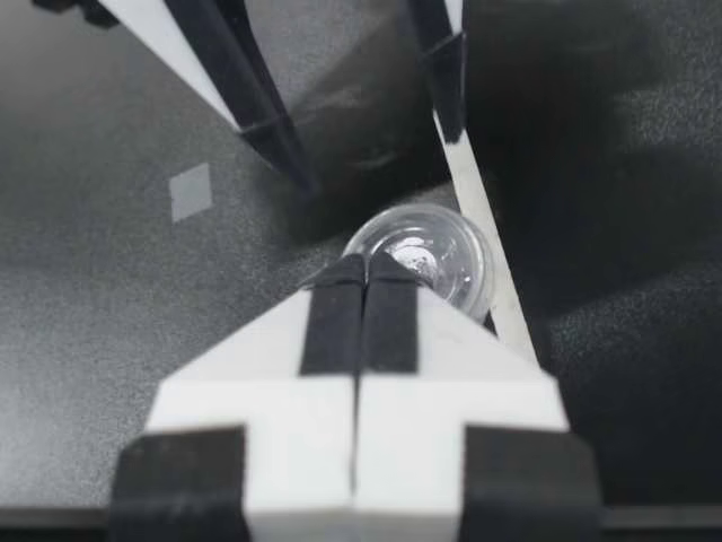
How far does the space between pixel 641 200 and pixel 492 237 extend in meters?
0.045

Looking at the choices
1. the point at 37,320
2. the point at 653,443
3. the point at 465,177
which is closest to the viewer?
the point at 653,443

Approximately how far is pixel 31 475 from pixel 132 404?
0.166ft

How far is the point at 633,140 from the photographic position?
22.2 cm

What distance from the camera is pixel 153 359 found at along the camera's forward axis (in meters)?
0.268

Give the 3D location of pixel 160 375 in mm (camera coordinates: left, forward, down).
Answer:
(72, 264, 34)

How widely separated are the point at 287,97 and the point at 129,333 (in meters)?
0.112

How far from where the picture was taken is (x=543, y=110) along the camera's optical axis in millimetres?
239

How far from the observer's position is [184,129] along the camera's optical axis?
0.308 m

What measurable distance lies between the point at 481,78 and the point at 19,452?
224mm

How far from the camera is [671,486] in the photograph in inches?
7.18

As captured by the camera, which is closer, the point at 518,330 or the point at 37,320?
the point at 518,330

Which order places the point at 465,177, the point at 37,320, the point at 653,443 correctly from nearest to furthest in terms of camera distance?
the point at 653,443, the point at 465,177, the point at 37,320

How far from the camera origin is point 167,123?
314 mm

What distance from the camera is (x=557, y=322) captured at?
21.0cm

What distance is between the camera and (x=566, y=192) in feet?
0.737

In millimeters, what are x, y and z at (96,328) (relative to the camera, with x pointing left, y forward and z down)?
(104, 286, 18)

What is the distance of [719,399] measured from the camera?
18.6cm

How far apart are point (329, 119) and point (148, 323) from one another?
105 mm

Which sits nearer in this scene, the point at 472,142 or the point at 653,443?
the point at 653,443

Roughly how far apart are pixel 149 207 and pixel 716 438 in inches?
8.82

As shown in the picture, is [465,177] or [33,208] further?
[33,208]

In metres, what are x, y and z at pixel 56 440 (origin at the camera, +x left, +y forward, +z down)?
(0.114, 0.273, 0.061)
